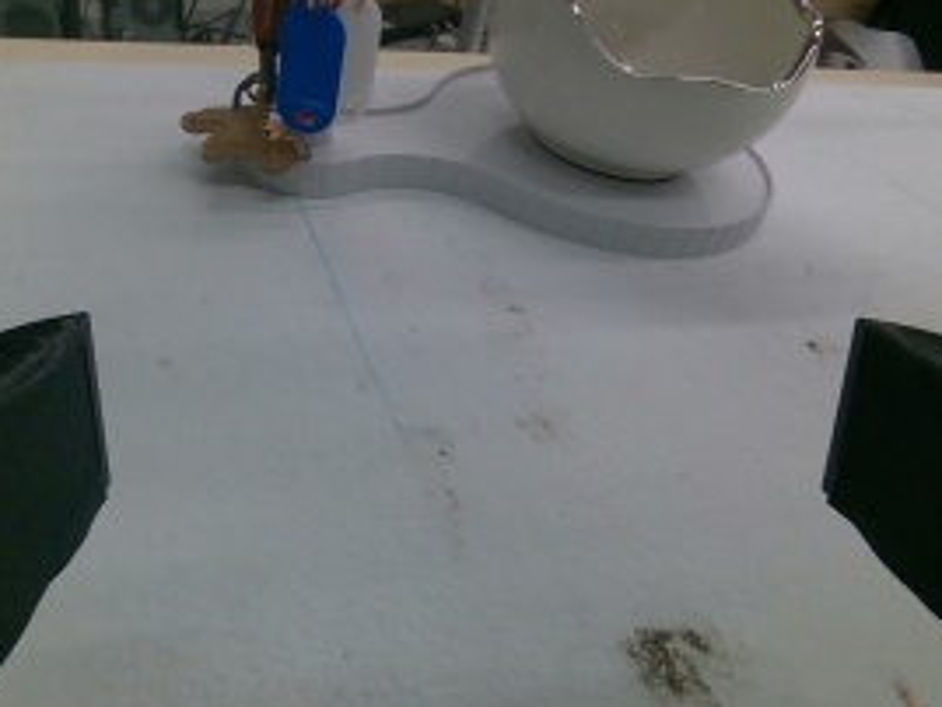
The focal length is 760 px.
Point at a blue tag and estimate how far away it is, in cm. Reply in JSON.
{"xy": [313, 33], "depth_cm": 27.3}
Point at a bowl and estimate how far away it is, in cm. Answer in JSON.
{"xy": [653, 26], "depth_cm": 37.4}
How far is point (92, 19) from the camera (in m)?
1.564
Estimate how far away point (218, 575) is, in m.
0.175
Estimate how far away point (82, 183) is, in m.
0.292
